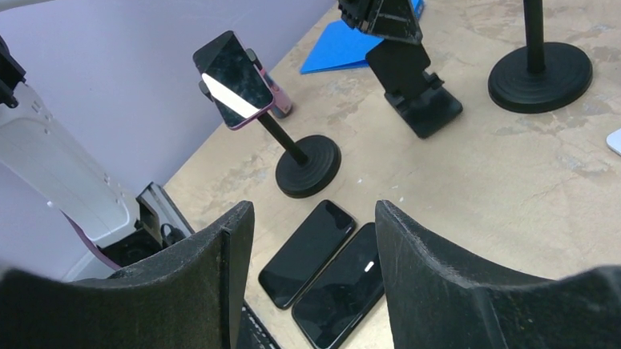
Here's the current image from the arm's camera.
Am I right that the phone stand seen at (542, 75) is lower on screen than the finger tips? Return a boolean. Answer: false
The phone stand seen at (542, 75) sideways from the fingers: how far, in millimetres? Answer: 275 mm right
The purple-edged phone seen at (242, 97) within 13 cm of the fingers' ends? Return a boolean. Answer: false
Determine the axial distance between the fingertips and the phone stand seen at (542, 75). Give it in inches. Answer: 10.7 in
